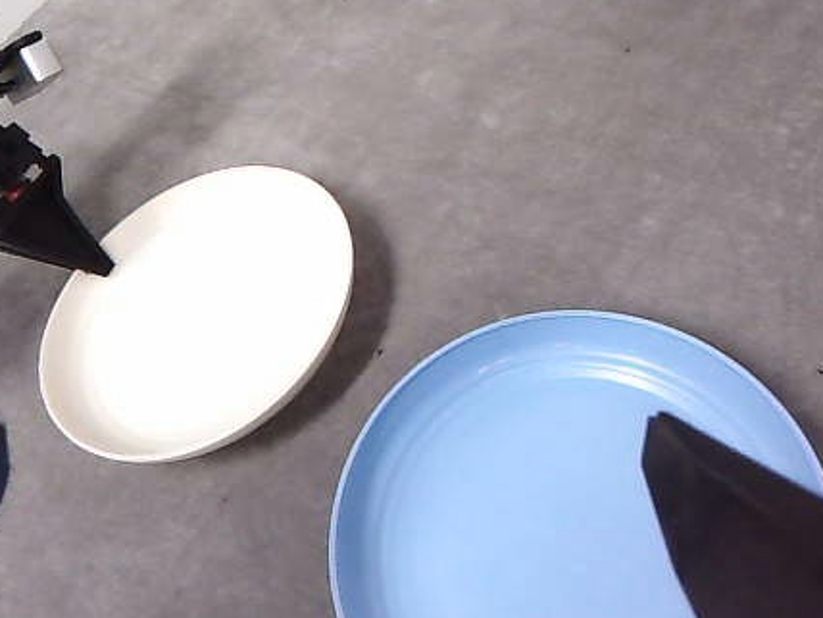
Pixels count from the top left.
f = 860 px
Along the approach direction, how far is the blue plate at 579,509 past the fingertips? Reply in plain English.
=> It's 0.197 metres.
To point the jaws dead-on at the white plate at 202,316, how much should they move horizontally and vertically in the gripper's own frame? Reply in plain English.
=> It's 0.072 metres left and 0.157 metres down in the gripper's frame.
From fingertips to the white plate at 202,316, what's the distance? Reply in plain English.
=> 0.391 metres from the fingertips.
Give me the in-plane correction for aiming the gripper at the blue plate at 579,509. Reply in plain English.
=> You'd go 0.107 metres right and 0.170 metres down.
